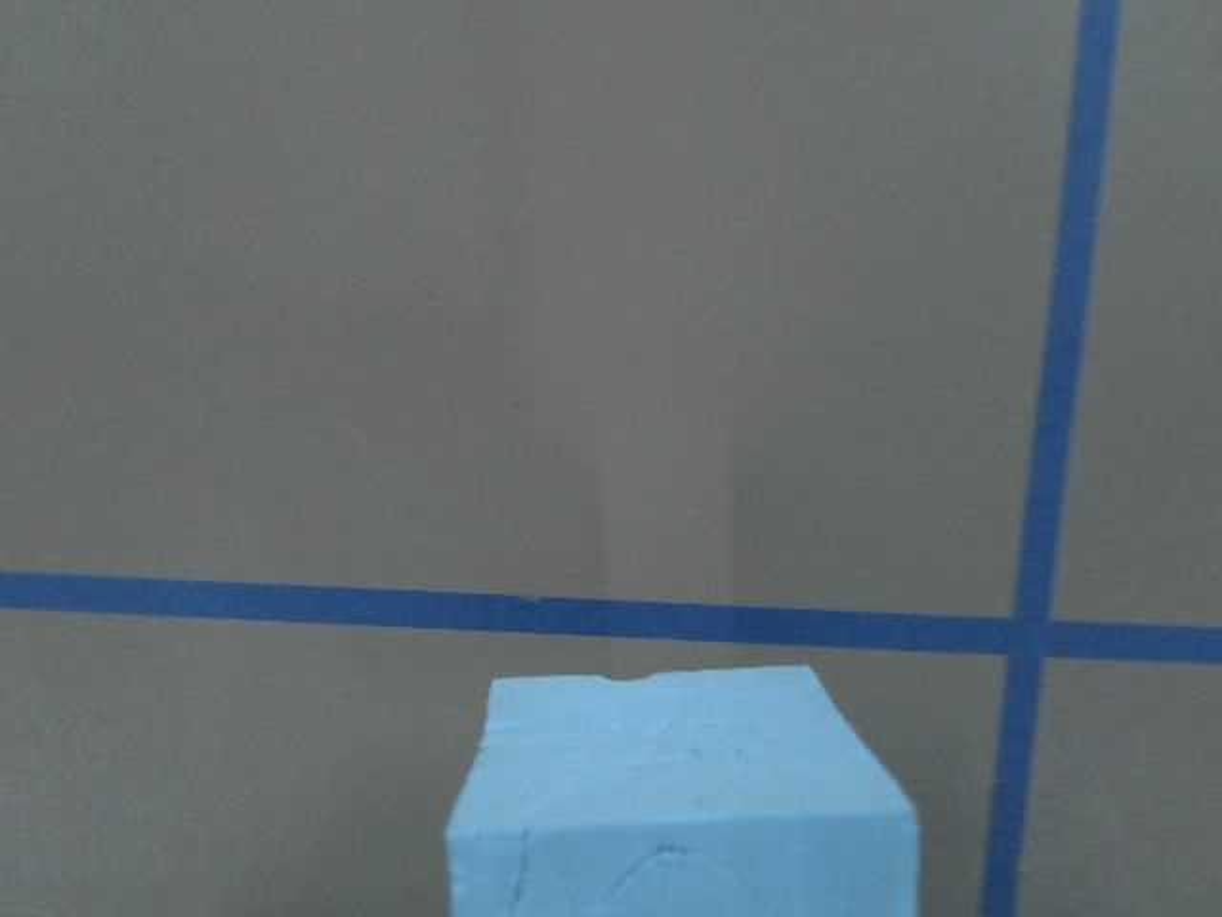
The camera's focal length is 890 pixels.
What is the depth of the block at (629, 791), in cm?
12.9
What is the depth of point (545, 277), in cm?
22.7
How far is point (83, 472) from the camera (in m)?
0.231
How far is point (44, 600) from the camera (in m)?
0.233
